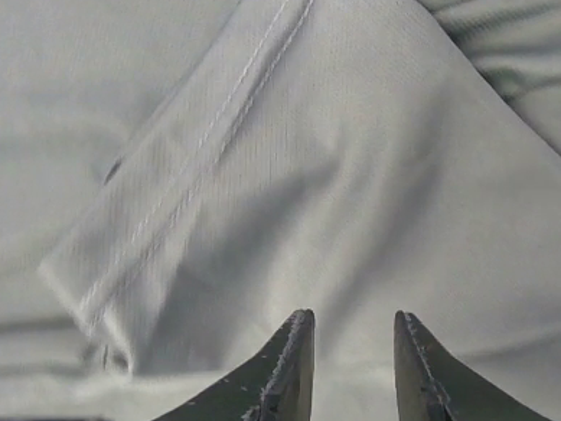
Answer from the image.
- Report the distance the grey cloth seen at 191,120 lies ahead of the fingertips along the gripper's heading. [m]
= 0.074
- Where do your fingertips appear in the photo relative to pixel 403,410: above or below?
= above
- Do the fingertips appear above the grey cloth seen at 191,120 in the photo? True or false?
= false
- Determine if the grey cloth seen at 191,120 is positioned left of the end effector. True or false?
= true
